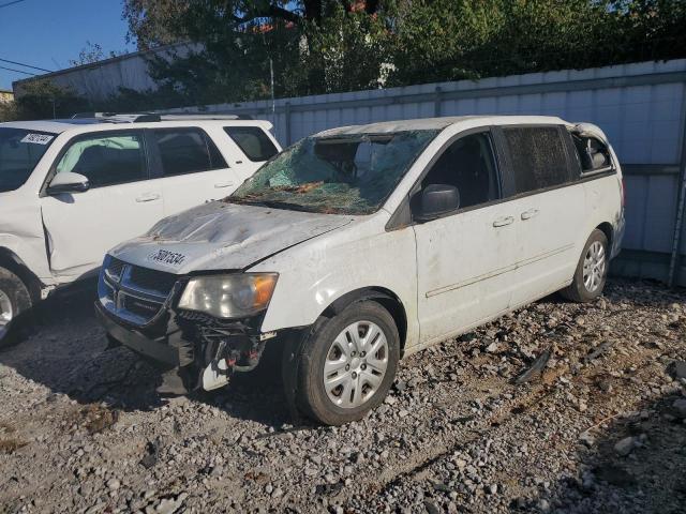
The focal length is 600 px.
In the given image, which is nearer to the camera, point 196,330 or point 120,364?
point 196,330

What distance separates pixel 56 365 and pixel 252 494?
2.51 meters

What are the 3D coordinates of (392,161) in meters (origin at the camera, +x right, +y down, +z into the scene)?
(0.35, -0.67, 4.21)

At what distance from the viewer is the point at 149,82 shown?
21.6 meters

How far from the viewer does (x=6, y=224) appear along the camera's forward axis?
195 inches

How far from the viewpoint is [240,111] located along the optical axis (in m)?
11.7

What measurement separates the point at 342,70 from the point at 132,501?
32.4 feet

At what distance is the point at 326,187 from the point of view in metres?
4.39

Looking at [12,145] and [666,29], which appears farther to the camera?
[666,29]

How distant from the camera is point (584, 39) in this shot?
25.3ft

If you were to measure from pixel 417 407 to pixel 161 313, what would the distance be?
1716mm

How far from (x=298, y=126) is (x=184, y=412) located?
7065mm

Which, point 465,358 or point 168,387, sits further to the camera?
point 465,358

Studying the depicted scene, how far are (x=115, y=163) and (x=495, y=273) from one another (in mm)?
3706

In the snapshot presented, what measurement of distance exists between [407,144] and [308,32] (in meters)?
9.94

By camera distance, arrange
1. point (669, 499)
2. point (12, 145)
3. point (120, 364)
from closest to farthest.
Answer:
point (669, 499), point (120, 364), point (12, 145)

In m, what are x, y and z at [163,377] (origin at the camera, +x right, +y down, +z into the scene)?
(-1.02, 0.68, 3.42)

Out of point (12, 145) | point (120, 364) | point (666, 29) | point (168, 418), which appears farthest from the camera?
point (666, 29)

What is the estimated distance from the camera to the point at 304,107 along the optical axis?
993 cm

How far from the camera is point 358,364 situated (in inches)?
144

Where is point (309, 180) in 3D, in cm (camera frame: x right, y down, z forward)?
(-26, -59, 460)

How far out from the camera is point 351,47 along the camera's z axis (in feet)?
37.7

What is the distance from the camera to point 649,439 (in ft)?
11.3
